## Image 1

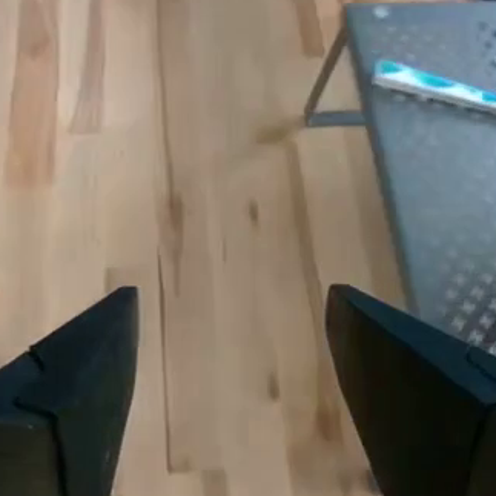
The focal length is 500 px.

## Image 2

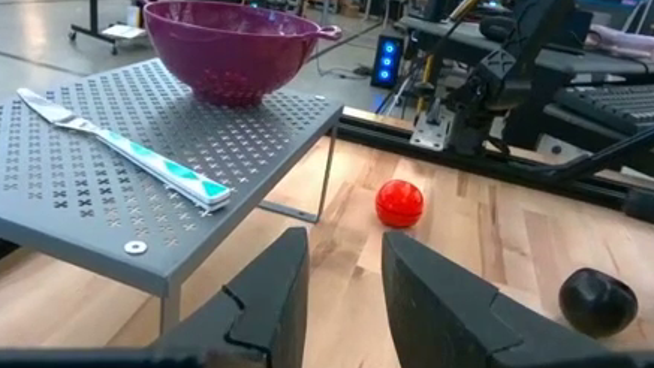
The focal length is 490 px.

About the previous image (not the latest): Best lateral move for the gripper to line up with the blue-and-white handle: right.
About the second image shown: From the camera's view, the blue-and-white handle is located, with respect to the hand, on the left.
